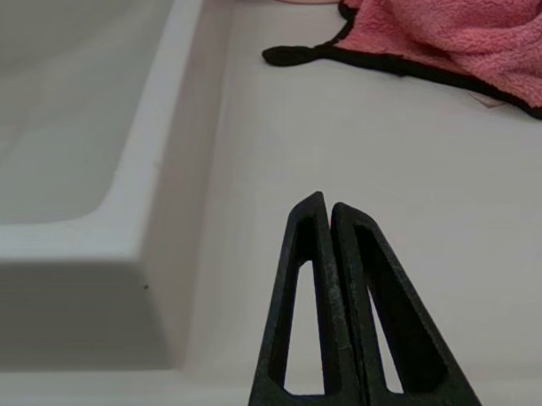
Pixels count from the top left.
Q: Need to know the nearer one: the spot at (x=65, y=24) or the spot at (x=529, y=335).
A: spot at (x=529, y=335)
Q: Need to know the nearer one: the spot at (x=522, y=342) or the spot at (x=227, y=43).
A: spot at (x=522, y=342)
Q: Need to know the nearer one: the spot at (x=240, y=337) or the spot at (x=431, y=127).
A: spot at (x=240, y=337)
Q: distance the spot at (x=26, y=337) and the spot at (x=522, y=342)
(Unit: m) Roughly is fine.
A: 0.17
